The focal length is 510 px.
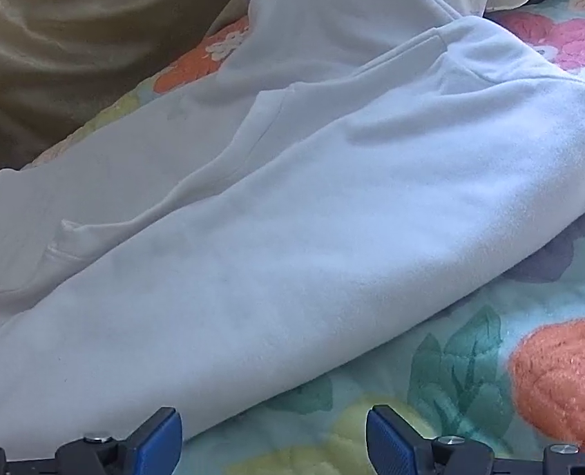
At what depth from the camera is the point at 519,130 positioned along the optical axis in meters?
0.254

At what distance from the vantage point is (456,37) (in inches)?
14.01

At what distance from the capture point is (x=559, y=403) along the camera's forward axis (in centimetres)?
17.8

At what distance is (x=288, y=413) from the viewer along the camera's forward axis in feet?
0.771

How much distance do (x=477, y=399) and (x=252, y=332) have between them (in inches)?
4.35

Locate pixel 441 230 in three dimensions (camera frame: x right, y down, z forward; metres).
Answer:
(0.071, -0.004, 0.241)

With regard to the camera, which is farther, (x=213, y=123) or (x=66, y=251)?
(x=213, y=123)

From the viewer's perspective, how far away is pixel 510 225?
0.755 feet

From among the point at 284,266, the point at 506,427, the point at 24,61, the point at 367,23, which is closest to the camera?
the point at 506,427

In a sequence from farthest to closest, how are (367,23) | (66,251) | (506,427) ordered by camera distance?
(367,23) → (66,251) → (506,427)

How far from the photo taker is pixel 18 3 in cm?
65.6

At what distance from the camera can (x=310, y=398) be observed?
236 millimetres

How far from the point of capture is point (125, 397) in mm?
240

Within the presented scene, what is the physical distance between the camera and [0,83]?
2.338 feet

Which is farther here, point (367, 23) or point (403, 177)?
point (367, 23)

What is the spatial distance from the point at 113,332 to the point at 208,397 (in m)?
0.072

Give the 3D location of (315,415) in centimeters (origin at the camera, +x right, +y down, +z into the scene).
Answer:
(1.1, 8.2, 22.9)

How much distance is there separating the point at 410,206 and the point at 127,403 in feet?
0.574

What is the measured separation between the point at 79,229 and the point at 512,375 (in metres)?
0.275

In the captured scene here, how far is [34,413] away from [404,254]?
8.00 inches

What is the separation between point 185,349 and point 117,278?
0.073 meters

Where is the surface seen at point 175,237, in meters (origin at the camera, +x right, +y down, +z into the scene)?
(-0.068, 0.000, 0.297)

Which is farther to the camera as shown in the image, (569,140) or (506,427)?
(569,140)
